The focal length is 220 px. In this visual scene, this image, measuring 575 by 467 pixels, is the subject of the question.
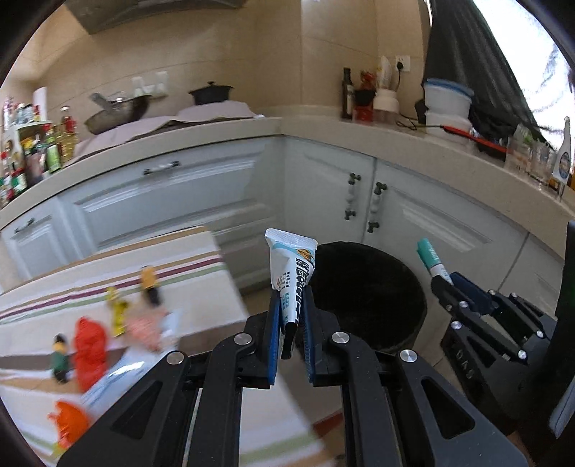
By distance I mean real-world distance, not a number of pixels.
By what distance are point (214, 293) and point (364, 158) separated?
0.40 metres

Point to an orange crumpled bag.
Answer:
(68, 424)

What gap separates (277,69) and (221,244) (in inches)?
32.27

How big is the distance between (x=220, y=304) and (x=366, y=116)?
0.92 m

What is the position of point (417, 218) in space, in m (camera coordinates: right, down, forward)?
(0.246, -0.045, 0.378)

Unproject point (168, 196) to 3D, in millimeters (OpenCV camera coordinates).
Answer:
(-386, -140, 607)

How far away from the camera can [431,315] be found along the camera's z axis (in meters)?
0.39

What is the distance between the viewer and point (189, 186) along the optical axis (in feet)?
2.07

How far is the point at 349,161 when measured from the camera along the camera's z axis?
490 mm

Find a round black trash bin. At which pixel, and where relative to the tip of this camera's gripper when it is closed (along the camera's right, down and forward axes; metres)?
(370, 298), offset (0.185, 0.098, 0.344)

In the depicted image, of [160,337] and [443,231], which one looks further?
[443,231]

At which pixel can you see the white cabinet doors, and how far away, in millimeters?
[359,201], 496 millimeters

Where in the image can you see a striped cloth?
[201,287]

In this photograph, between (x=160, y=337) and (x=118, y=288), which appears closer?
(x=160, y=337)

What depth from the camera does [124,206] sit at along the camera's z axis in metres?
0.54

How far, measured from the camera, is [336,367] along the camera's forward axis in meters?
0.07

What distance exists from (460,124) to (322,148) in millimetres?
460

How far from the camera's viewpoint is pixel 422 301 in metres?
0.33

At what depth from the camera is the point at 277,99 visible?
0.86 metres

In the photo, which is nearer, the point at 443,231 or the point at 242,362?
the point at 242,362

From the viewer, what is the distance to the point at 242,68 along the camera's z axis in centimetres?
91.3

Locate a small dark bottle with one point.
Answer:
[61, 356]

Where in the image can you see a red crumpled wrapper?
(90, 345)
